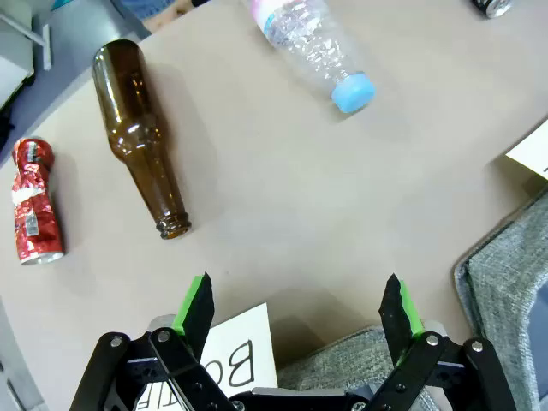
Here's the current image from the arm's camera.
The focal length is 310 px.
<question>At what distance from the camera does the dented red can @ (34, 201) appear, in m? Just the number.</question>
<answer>0.235</answer>
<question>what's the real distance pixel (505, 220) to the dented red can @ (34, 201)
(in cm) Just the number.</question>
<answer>41.6</answer>
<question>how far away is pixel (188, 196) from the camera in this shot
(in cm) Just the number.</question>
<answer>24.8</answer>
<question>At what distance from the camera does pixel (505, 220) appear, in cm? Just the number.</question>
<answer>20.3</answer>
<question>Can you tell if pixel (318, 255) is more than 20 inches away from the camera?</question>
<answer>no</answer>
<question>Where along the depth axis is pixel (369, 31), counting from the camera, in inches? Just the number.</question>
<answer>9.5</answer>
